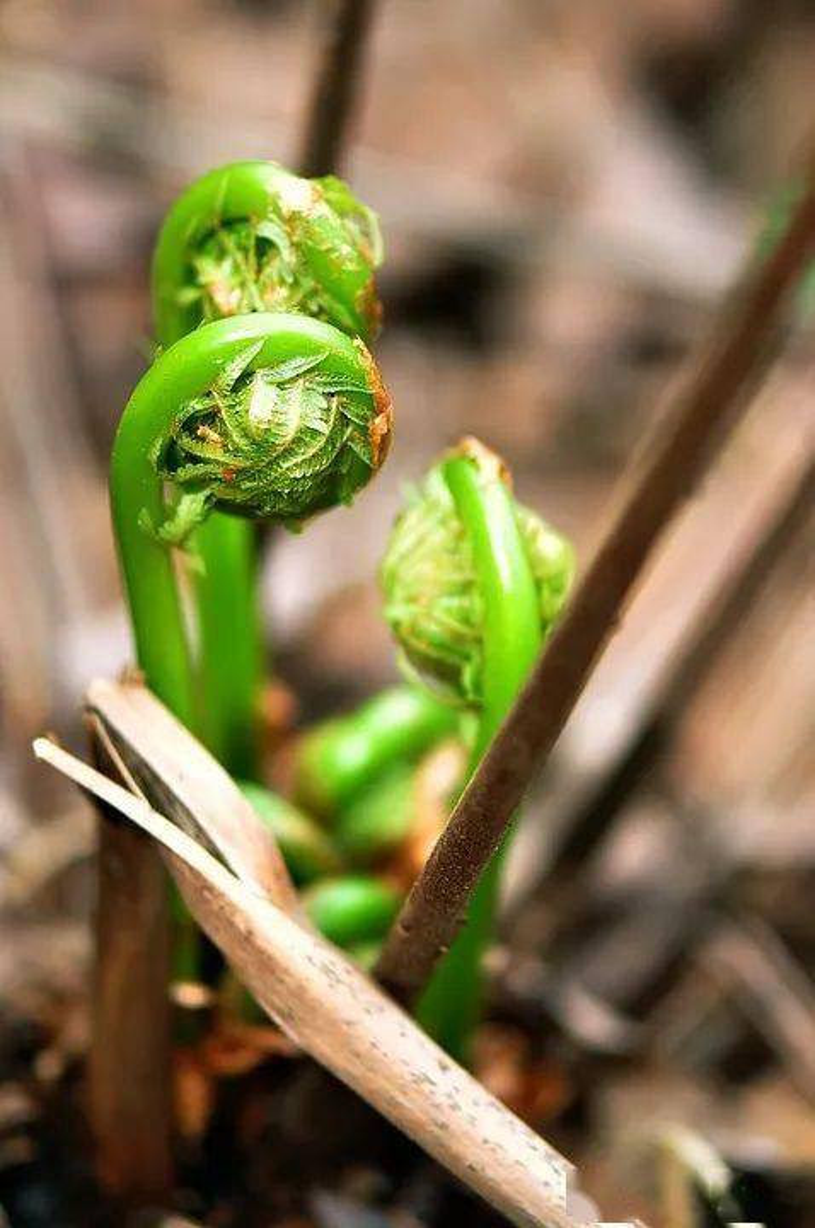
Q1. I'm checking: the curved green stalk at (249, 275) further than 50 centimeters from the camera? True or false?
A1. False

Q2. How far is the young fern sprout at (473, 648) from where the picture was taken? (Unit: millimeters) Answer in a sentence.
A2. The distance between the lens and the young fern sprout at (473, 648) is 287 millimeters.

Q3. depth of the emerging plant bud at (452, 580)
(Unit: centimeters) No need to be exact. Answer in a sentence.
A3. The estimated depth of the emerging plant bud at (452, 580) from the camera is 29 centimeters.

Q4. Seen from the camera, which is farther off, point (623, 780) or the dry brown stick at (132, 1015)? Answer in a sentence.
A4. When point (623, 780) and the dry brown stick at (132, 1015) are compared by camera distance, the farther is point (623, 780).

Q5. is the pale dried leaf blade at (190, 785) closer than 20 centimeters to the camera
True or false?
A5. False

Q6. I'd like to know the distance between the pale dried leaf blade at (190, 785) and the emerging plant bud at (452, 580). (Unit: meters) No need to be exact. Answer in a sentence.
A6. Between the pale dried leaf blade at (190, 785) and the emerging plant bud at (452, 580), the distance is 0.04 meters.

